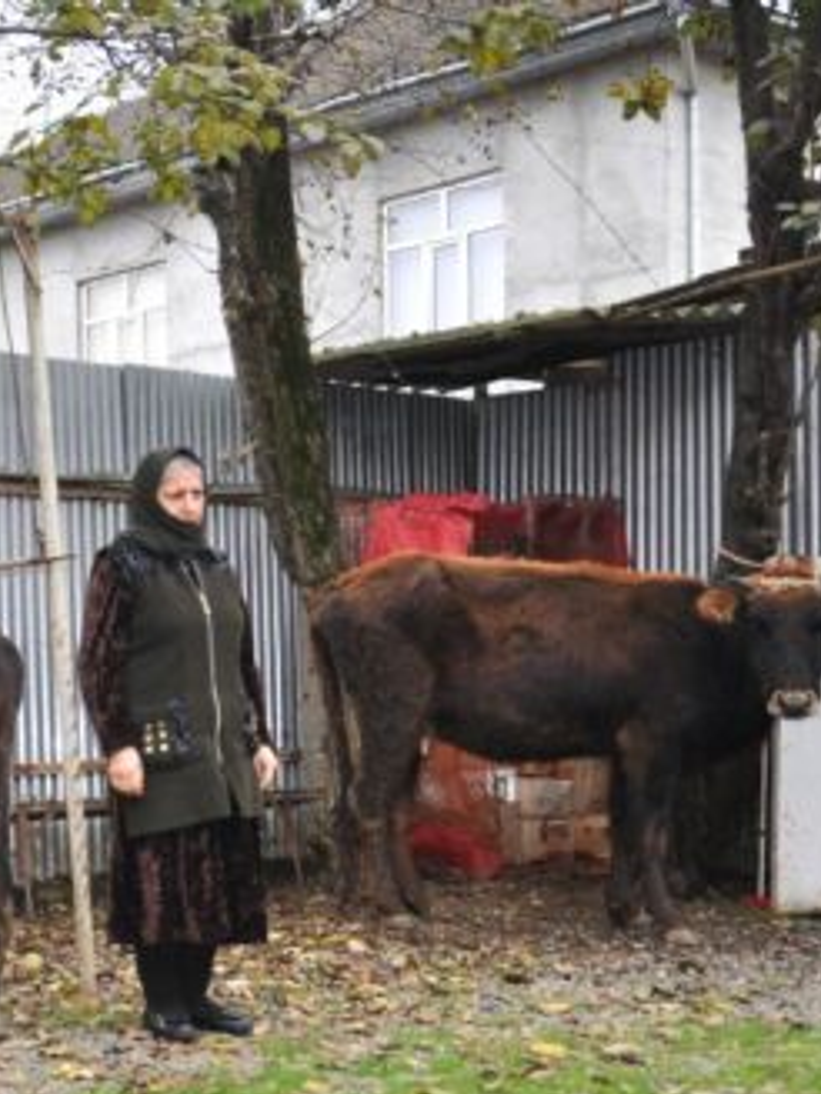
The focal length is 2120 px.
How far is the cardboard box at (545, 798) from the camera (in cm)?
1327.3
